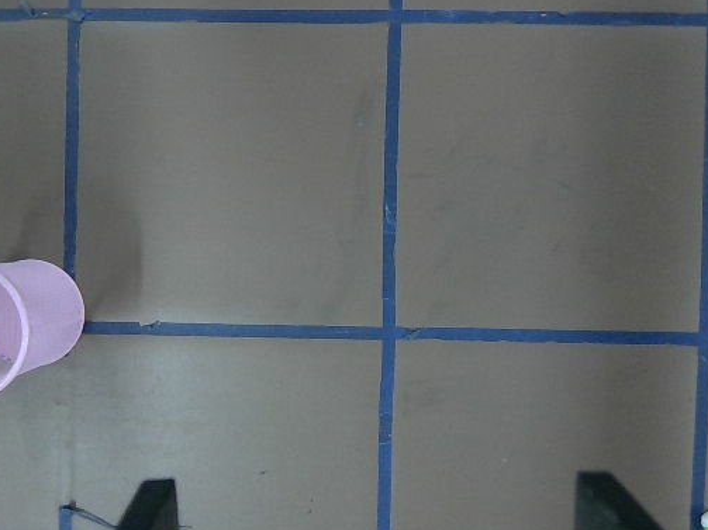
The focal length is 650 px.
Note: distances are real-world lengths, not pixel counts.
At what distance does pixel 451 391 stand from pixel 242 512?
0.185m

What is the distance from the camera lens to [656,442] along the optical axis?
1.672 ft

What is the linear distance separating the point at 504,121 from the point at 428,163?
65mm

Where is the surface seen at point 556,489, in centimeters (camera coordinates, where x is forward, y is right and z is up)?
(51.0, 15.4, -17.2)

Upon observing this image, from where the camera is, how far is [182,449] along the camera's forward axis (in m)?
0.501

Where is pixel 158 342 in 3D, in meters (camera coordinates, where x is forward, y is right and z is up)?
(0.497, -0.150, -0.059)

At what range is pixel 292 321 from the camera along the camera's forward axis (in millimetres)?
499

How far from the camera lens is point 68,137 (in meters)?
0.488

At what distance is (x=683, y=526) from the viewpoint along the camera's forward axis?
513mm

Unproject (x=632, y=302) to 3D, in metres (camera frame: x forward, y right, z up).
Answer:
(0.504, 0.210, -0.029)

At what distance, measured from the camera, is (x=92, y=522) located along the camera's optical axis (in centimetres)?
50.3

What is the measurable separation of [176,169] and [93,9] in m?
0.136

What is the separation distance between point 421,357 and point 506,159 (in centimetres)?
16.3

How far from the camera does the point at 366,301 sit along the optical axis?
499 millimetres

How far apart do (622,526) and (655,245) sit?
42.1 centimetres

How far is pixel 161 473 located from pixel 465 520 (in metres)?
0.237

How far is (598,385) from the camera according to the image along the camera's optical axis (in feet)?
1.663

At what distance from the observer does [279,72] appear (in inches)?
19.27
